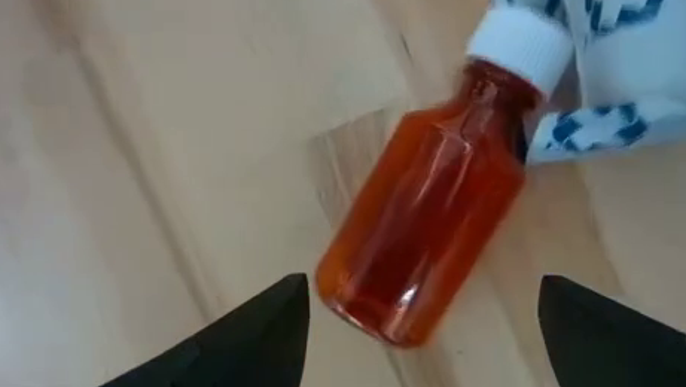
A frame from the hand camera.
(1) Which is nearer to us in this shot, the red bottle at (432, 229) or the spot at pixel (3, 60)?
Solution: the red bottle at (432, 229)
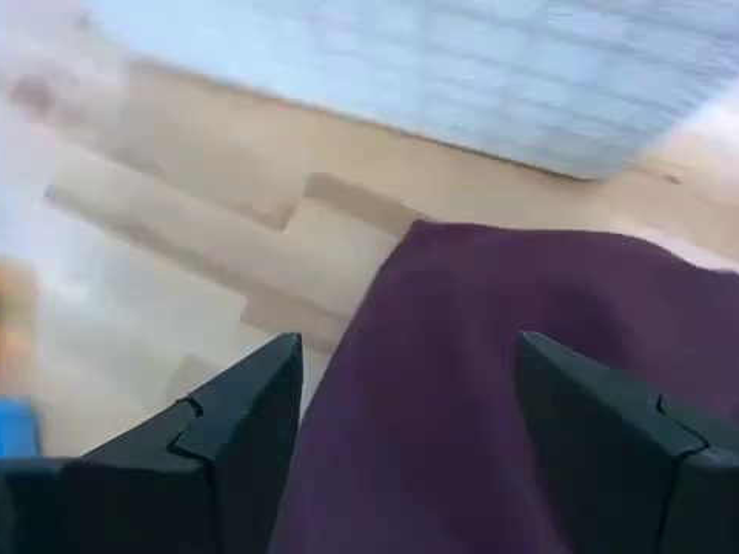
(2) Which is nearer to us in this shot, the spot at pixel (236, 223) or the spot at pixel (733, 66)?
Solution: the spot at pixel (733, 66)
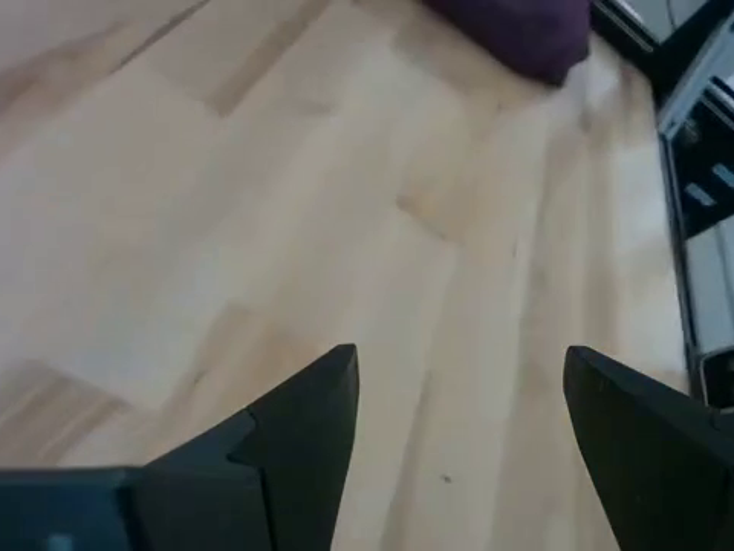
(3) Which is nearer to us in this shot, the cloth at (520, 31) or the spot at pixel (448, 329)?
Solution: the spot at pixel (448, 329)
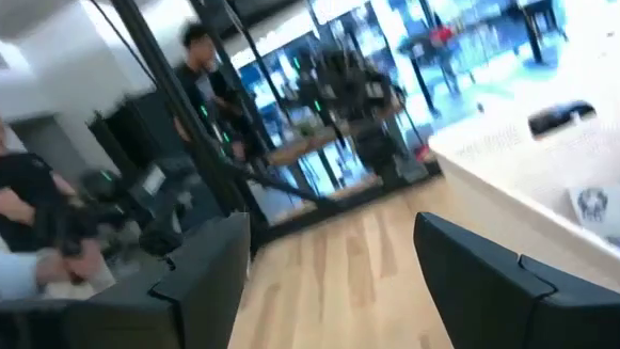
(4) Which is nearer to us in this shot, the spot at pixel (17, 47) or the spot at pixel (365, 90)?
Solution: the spot at pixel (365, 90)
